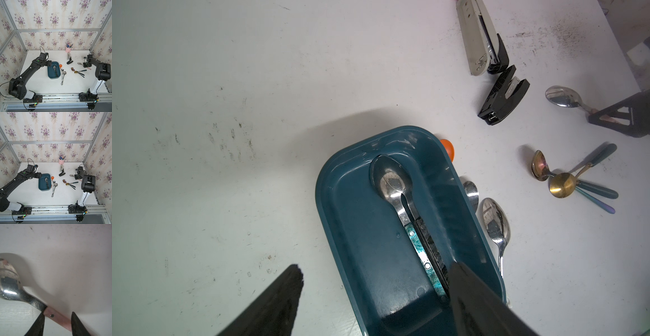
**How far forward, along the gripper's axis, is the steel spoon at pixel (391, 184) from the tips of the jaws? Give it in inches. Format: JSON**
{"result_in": 6.3}

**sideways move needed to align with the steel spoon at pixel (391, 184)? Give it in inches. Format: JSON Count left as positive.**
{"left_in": -0.7}

